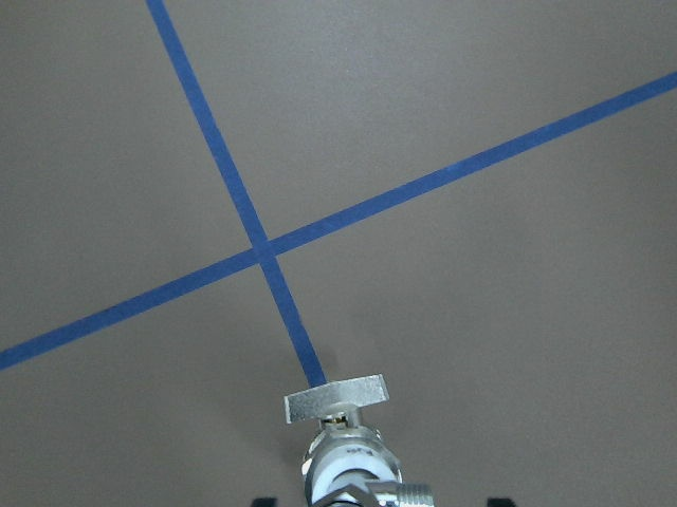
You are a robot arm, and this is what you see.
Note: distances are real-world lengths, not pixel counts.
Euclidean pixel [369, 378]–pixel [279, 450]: 7.7 cm
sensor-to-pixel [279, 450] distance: 27.0 cm
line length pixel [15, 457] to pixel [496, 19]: 38.9 cm
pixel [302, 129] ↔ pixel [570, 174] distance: 16.9 cm
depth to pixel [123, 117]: 30.0 cm
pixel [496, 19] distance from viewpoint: 31.8 cm
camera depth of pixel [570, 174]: 30.2 cm
